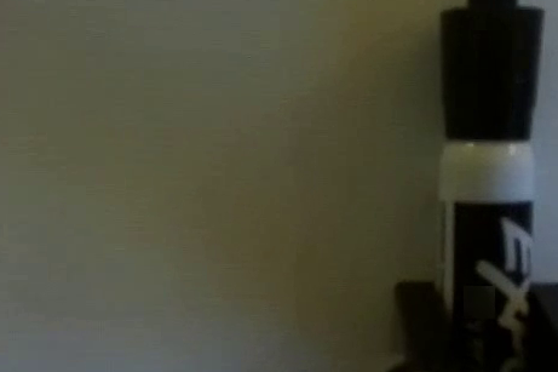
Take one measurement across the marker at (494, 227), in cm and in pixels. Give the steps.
Real size ≈ 1.6 cm
Edges: (441, 227), (532, 227)
Size in pixels = 532 - 441 = 91 px
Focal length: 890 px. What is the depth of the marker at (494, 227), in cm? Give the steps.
Depth = focal length · real size / size in pixels = 890 · 1.6 / 91 = 15.6 cm
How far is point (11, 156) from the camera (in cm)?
16.7
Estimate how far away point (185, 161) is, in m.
0.168
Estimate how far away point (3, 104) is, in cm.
16.5
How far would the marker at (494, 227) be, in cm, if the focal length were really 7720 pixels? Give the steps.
Depth = focal length · real size / size in pixels = 7720 · 1.6 / 91 = 135.7 cm
